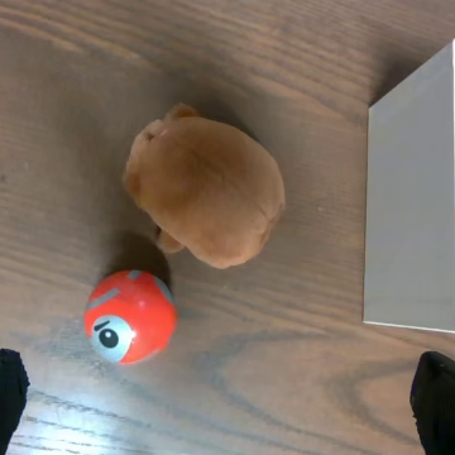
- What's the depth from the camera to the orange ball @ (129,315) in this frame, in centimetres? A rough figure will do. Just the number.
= 24
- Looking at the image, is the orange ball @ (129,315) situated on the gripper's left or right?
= left
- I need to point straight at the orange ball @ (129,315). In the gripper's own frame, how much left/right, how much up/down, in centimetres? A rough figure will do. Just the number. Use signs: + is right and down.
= [-5, 8]
